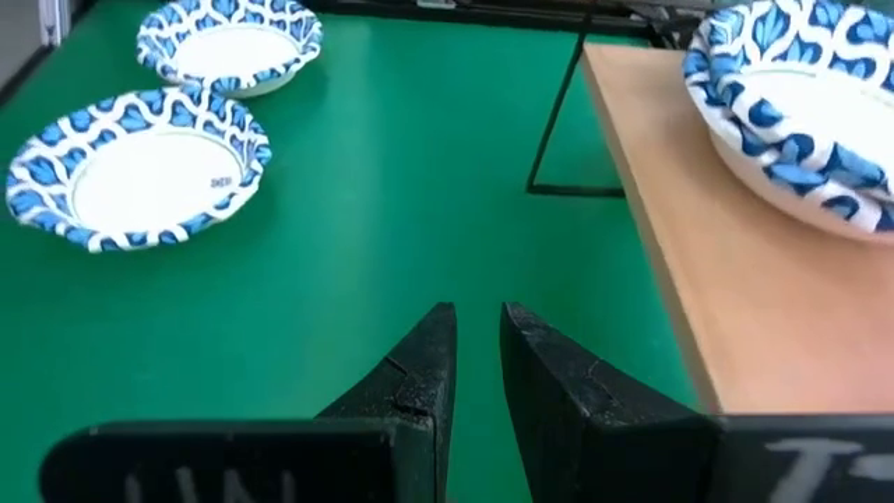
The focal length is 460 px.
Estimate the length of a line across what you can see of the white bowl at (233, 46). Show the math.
Real size ≈ 18.9 cm
Opposite edges: (137, 48), (320, 48)
Size in the image = 320 - 137 = 183 px
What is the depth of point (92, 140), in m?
0.41
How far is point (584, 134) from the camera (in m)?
0.52
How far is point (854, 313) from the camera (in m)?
0.21
